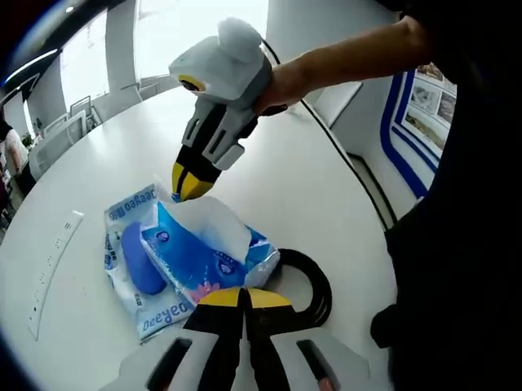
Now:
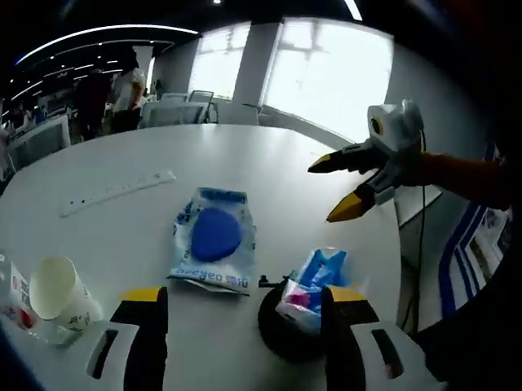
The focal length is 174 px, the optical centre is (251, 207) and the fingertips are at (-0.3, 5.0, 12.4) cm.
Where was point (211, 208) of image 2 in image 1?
[128, 226]
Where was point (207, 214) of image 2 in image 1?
[128, 237]
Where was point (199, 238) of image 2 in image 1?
[136, 271]
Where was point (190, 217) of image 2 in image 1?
[115, 252]
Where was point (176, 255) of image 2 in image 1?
[129, 308]
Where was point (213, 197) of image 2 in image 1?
[124, 212]
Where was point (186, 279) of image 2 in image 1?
[156, 333]
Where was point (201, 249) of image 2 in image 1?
[147, 283]
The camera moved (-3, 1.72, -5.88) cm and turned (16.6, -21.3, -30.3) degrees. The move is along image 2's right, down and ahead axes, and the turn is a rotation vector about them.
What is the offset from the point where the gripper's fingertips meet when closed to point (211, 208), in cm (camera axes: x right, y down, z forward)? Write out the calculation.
In image 1: (128, 226)
Lens distortion: too large to triangulate
Depth by eye ≈ 31.2 cm
Right of the camera ≈ -7.4 cm
Down from the camera ≈ 0.2 cm
From the fingertips = (right, down, depth) - fingertips = (-7.4, 0.2, 31.2) - (-0.3, 5.0, 12.4) = (-7.1, -4.8, 18.8) cm
Between the fingers? no
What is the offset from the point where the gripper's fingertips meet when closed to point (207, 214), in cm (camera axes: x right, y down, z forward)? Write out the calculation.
In image 1: (128, 237)
Lens distortion: too large to triangulate
Depth by eye ≈ 29.5 cm
Right of the camera ≈ -7.7 cm
Down from the camera ≈ 1.3 cm
From the fingertips = (right, down, depth) - fingertips = (-7.7, 1.3, 29.5) - (-0.3, 5.0, 12.4) = (-7.4, -3.7, 17.1) cm
Between the fingers? no
